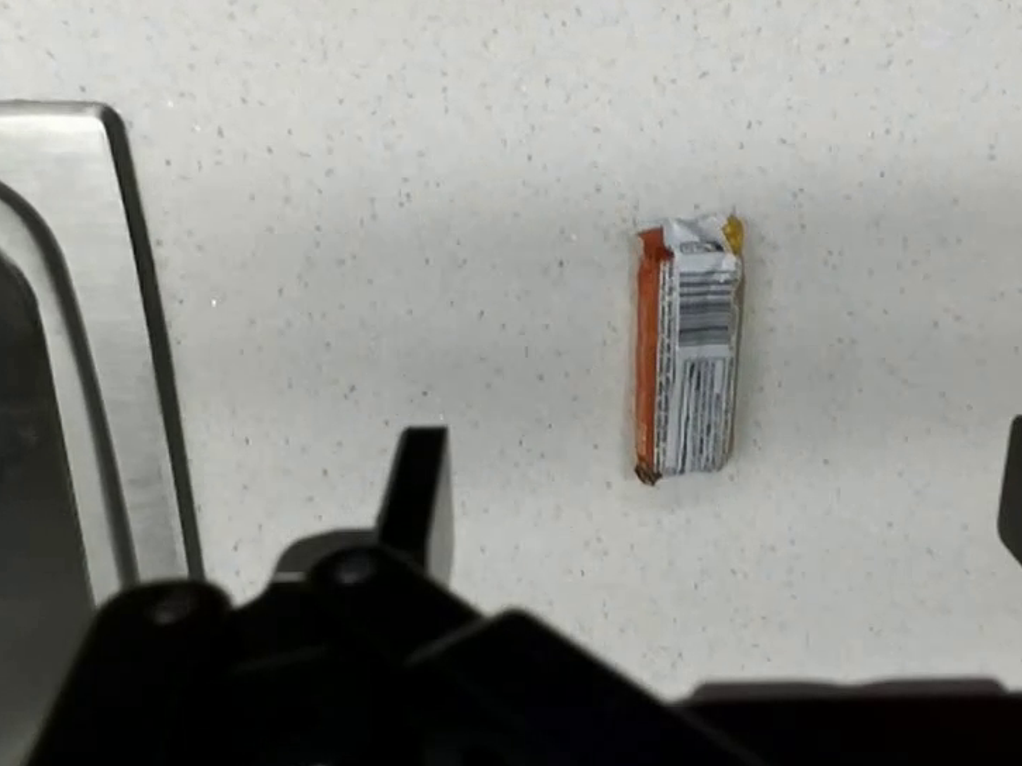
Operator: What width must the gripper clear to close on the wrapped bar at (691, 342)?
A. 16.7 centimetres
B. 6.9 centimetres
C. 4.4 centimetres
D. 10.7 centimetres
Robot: C. 4.4 centimetres
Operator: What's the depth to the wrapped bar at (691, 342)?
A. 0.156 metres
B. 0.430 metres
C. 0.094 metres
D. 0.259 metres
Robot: B. 0.430 metres
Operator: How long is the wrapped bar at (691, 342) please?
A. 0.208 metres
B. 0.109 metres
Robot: B. 0.109 metres
